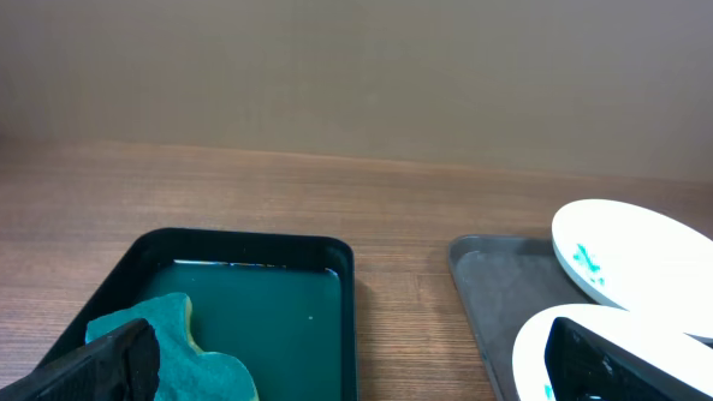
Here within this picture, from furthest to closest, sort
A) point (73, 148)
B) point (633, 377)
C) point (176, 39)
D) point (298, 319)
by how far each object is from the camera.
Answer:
point (73, 148) → point (176, 39) → point (298, 319) → point (633, 377)

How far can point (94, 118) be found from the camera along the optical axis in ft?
1.865

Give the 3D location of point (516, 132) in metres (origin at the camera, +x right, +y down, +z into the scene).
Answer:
(0.246, -0.105, 0.602)

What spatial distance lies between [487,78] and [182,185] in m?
0.441

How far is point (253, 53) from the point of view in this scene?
1.733 ft

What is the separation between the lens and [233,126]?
1.906ft

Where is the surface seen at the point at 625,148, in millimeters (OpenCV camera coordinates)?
(430, -84, 623)

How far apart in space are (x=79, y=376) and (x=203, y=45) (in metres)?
0.534

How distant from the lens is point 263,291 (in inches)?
13.21

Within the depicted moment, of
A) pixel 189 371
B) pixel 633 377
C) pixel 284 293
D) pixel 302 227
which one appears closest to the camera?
pixel 633 377

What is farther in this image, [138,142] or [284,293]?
[138,142]

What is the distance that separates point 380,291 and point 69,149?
19.87 inches

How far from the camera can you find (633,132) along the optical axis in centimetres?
60.8

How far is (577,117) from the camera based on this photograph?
0.592m

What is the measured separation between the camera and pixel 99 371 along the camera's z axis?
7.5 cm

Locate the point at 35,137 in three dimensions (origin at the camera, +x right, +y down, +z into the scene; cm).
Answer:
(-48.4, -9.5, 57.8)

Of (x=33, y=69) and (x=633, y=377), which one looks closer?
(x=633, y=377)

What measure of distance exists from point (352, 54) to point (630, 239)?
0.409m

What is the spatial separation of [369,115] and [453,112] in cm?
12.5

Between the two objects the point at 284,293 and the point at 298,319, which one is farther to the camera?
the point at 284,293

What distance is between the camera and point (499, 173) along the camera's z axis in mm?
612

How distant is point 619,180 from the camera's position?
63.0cm

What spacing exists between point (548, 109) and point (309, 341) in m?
0.498
